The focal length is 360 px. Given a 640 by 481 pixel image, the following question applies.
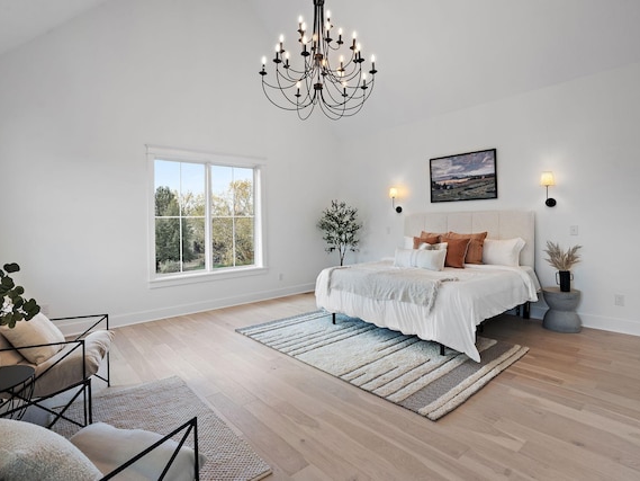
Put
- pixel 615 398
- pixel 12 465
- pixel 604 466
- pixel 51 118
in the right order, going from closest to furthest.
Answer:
pixel 12 465, pixel 604 466, pixel 615 398, pixel 51 118

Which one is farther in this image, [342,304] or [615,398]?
[342,304]

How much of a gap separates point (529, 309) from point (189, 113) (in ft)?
16.3

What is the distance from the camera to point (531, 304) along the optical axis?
4.47 meters

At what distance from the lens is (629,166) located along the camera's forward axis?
12.6ft

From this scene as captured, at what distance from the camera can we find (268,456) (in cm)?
186

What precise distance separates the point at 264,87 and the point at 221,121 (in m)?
1.03

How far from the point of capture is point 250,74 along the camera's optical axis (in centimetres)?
527

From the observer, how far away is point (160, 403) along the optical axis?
2.39 metres

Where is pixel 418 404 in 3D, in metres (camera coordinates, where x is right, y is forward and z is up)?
(0.64, 2.37, -1.08)

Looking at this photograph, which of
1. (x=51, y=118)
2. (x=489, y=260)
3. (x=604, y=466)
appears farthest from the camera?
(x=489, y=260)

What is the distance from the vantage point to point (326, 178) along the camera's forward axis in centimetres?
652

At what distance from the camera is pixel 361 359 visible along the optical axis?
3124 mm

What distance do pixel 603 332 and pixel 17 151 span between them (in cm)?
636

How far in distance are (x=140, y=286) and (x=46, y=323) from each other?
208cm

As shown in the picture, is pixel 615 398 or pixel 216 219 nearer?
pixel 615 398

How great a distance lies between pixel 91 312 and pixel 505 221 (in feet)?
16.8

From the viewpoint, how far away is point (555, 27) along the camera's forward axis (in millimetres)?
3742

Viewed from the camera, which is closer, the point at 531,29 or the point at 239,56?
the point at 531,29

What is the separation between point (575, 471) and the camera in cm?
177

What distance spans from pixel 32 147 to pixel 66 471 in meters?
3.92

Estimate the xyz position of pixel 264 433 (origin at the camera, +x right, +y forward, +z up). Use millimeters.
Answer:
(-326, 2067, -1125)

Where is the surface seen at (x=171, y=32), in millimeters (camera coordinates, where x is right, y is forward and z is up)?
(-1894, 4440, 2643)
